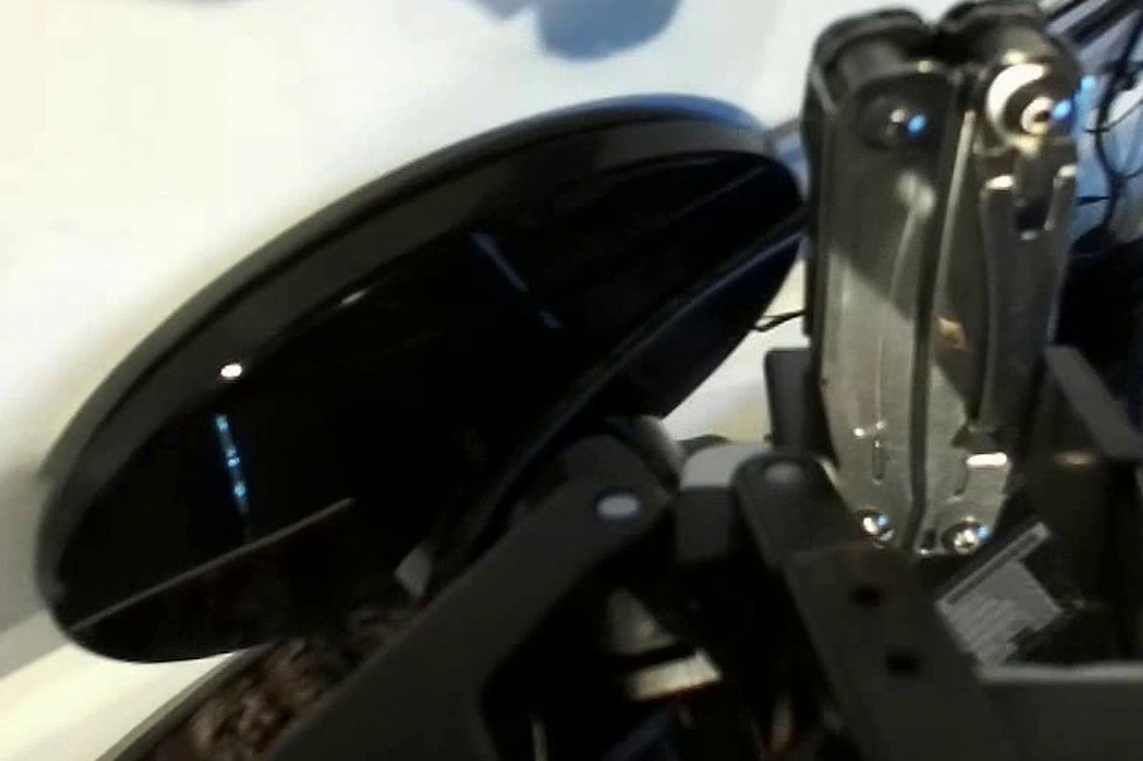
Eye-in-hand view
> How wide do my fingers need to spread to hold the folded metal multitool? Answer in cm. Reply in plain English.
The folded metal multitool: about 3.4 cm.
